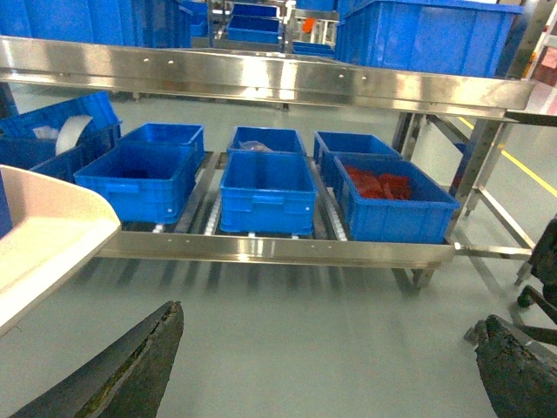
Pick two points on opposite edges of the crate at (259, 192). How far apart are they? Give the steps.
Physical size ≈ 30.2 cm
Edges: (221, 191), (316, 194)
Size in pixels = √((316 - 221)² + (194 - 191)²) = 95 px
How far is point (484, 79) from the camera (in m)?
0.85
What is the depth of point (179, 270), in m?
1.51
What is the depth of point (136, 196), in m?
1.15
